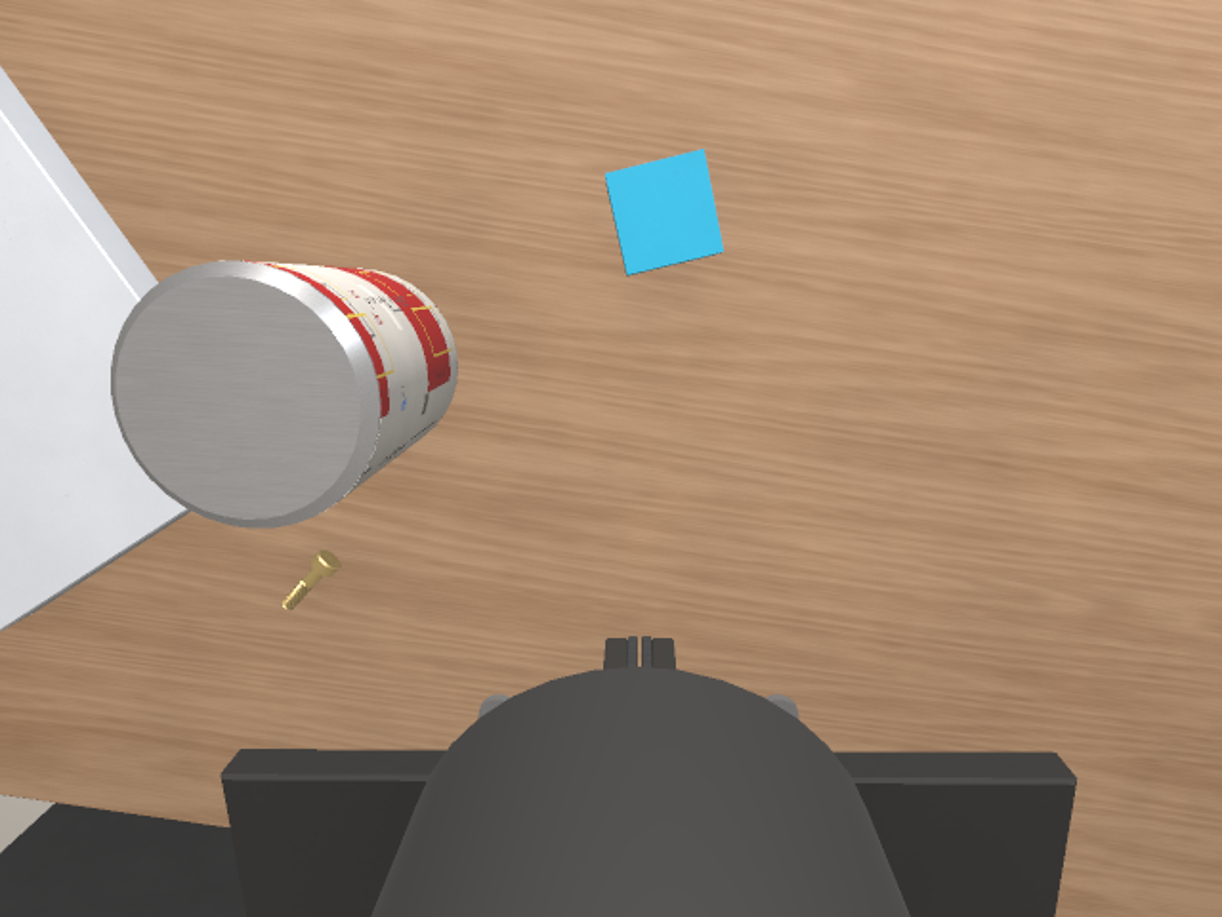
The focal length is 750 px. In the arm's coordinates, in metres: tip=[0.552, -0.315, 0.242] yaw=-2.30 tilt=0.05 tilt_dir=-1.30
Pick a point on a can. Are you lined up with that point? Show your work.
Can: at (277, 384)
Spot straight below the gripper: (629, 455)
Gap right in the picture ≈ -0.094 m
Gap up in the picture ≈ 0.046 m
Picture right, in the arm's axes = (cos(yaw), sin(yaw)) = (cos(-2.30), sin(-2.30)) = (-0.666, -0.746)
Picture up, in the arm's axes = (-sin(yaw), cos(yaw)) = (0.746, -0.666)
Move = gap right × picture right + gap up × picture up = -0.094 × (-0.666, -0.746) + 0.046 × (0.746, -0.666) = (0.097, 0.039) m
New position = tip + move = (0.552, -0.315) + (0.097, 0.039) = (0.649, -0.276) m
Distance to move = √(0.097² + 0.039²) = 0.105 m
Lined up (within 0.02 m)? 0.105 ≥ 0.02, so no
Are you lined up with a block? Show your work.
Block: at (665, 213)
Spot straight below the gripper: (629, 455)
Gap right in the picture ≈ 0.014 m
Gap up in the picture ≈ 0.094 m
Picture right, in the arm's axes = (cos(yaw), sin(yaw)) = (cos(-2.30), sin(-2.30)) = (-0.666, -0.746)
Picture up, in the arm's axes = (-sin(yaw), cos(yaw)) = (0.746, -0.666)
Move = gap right × picture right + gap up × picture up = 0.014 × (-0.666, -0.746) + 0.094 × (0.746, -0.666) = (0.061, -0.073) m
New position = tip + move = (0.552, -0.315) + (0.061, -0.073) = (0.613, -0.388) m
Distance to move = √(0.061² + (-0.073)²) = 0.095 m
Lined up (within 0.02 m)? 0.095 ≥ 0.02, so no
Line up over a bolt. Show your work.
Bolt: at (316, 574)
Spot straight below the gripper: (629, 455)
Gap right in the picture ≈ -0.134 m
Gap up in the picture ≈ -0.048 m
Picture right, in the arm's axes = (cos(yaw), sin(yaw)) = (cos(-2.30), sin(-2.30)) = (-0.666, -0.746)
Picture up, in the arm's axes = (-sin(yaw), cos(yaw)) = (0.746, -0.666)
Move = gap right × picture right + gap up × picture up = -0.134 × (-0.666, -0.746) + (-0.048) × (0.746, -0.666) = (0.053, 0.132) m
New position = tip + move = (0.552, -0.315) + (0.053, 0.132) = (0.605, -0.183) m
Distance to move = √(0.053² + 0.132²) = 0.142 m
Already lined up (within 0.02 m)? 0.142 ≥ 0.02, so no
